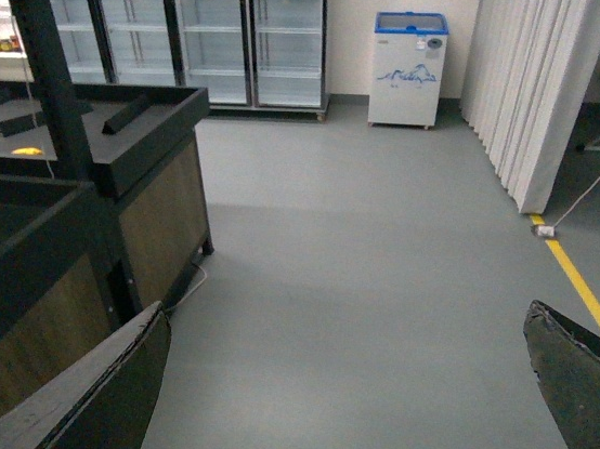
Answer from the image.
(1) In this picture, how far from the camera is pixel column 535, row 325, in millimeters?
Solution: 96
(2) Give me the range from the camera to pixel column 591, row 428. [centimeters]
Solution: 8.0
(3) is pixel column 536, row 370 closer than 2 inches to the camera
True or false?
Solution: False.
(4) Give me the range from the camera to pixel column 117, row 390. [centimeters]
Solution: 7.7
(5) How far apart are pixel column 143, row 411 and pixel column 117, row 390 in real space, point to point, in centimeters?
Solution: 1.3
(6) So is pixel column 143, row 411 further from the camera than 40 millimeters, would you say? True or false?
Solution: True.
